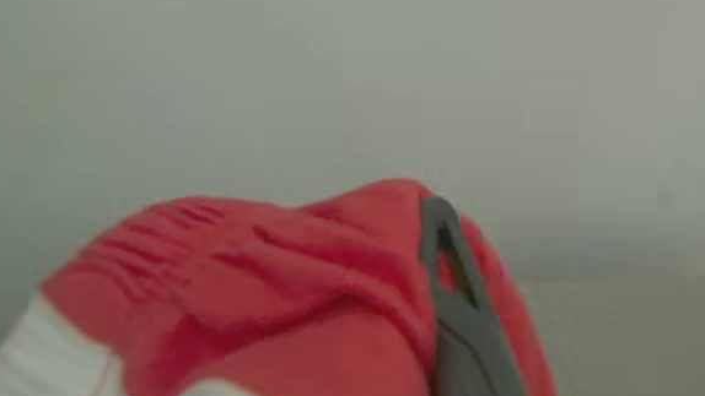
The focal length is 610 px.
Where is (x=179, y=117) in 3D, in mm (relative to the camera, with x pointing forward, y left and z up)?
(419, 117, 56)

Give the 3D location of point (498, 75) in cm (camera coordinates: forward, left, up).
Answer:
(46.1, -11.4, 9.8)

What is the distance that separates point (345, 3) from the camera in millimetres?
393

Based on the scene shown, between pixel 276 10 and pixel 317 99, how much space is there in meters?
0.075

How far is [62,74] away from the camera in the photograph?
0.382 metres

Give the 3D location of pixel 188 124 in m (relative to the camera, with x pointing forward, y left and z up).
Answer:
(0.424, 0.113, 0.051)

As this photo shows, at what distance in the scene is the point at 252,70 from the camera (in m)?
0.410

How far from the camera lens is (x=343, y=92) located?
1.444ft

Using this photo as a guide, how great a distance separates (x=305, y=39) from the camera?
1.329 ft

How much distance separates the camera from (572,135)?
53.0cm

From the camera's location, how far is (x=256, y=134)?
0.445m

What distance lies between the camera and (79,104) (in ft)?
1.299

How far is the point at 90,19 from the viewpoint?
365 mm
